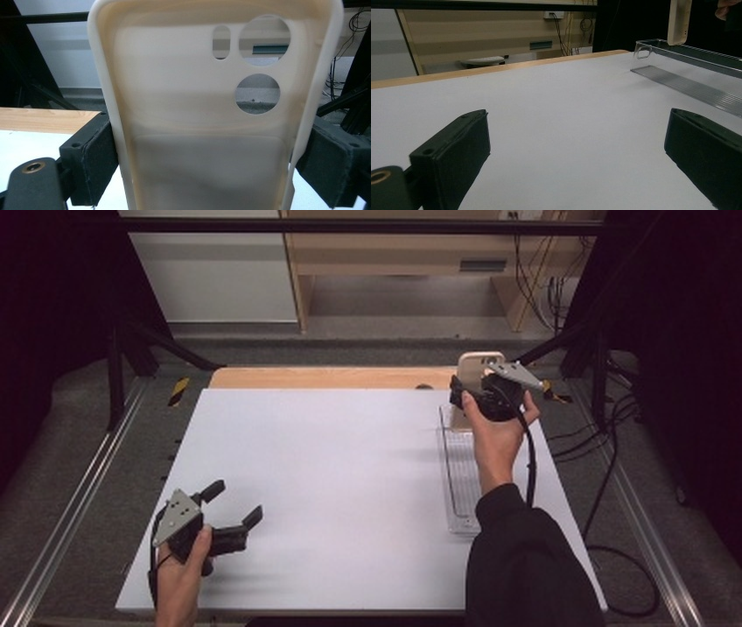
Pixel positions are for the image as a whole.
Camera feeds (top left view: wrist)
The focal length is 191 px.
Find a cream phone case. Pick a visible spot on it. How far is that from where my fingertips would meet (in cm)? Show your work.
Where the fingertips would meet: pixel (200, 115), depth ≈ 11.2 cm
Cream phone case: pixel (210, 114), depth ≈ 7.4 cm
Ahead = object depth - fingertip depth = 7.4 - 11.2 = -3.8 cm
Right of the fingertips ≈ 0.1 cm
Down from the fingertips ≈ -0.3 cm
Distance = sqrt(ahead^2 + right^2 + down^2) = sqrt((-3.8)^2 + 0.1^2 + (-0.3)^2) = 3.8 cm
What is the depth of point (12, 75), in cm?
119.3
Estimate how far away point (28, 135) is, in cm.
38.1
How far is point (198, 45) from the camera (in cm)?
6.5
